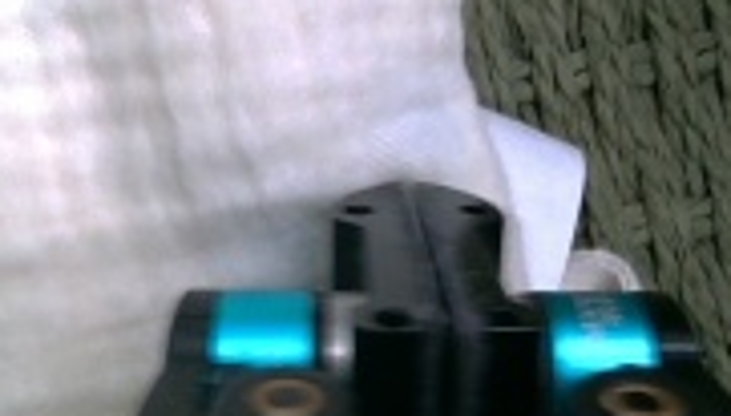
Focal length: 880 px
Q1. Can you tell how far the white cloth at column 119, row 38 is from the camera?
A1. 9.4 cm.

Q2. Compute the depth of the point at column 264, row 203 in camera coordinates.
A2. 9.7 cm.

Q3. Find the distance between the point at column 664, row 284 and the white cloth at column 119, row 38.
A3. 9.0 cm.

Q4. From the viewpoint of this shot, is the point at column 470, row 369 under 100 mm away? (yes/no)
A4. Yes.

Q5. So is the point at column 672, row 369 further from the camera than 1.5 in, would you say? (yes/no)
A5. Yes.

